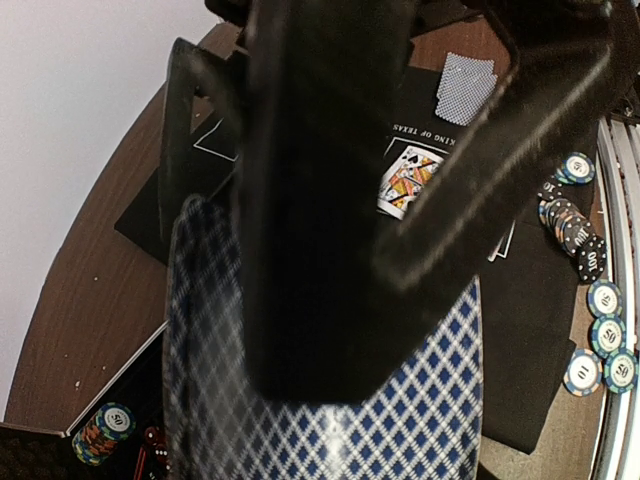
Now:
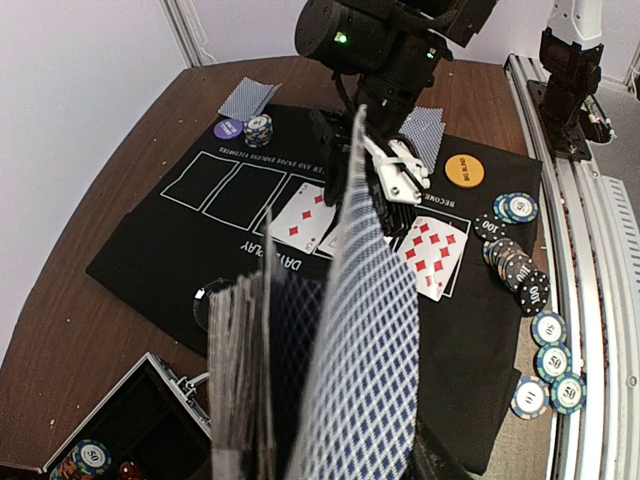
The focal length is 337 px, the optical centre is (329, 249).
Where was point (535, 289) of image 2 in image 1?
[593, 255]
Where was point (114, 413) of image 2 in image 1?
[140, 375]
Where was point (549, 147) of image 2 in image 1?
[605, 108]
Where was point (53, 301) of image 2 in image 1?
[81, 259]
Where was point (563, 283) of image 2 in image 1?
[618, 252]
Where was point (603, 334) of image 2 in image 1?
out of view
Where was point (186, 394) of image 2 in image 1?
hidden
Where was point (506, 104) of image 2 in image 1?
hidden
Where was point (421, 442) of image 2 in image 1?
on the gripper
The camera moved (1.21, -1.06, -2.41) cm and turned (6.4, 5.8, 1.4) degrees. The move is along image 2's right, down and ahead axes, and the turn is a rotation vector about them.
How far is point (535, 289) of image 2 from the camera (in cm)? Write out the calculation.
Match in image 1: (593, 255)
Lens distortion: too large to triangulate
Depth ≈ 27.8 cm
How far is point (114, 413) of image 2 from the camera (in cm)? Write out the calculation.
Match in image 1: (140, 375)
Lens distortion: too large to triangulate
Depth ≈ 25.9 cm
